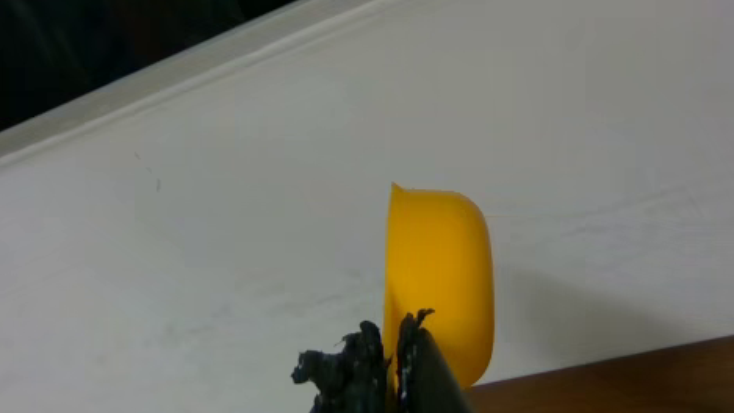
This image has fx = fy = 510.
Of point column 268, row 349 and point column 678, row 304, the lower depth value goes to point column 678, row 304.
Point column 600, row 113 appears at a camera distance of 35.8 cm.
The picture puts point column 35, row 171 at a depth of 44.9 cm.
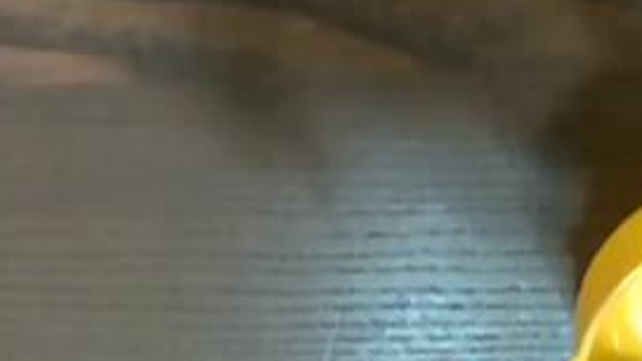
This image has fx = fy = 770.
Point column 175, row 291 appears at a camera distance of 17.6 cm.
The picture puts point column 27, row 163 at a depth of 17.6 cm.
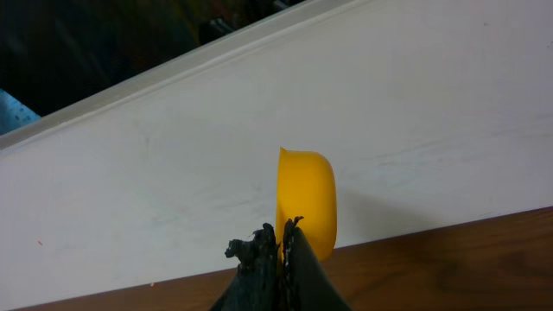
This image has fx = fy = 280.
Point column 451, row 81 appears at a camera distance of 34.4 cm.
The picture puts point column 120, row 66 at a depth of 140.1 cm.
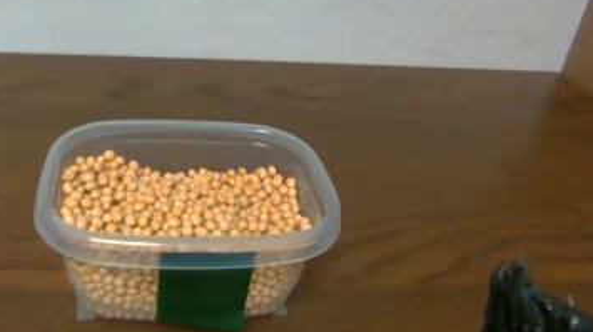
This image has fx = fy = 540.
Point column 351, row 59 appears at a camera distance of 66.5 cm.
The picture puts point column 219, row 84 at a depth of 56.0 cm.
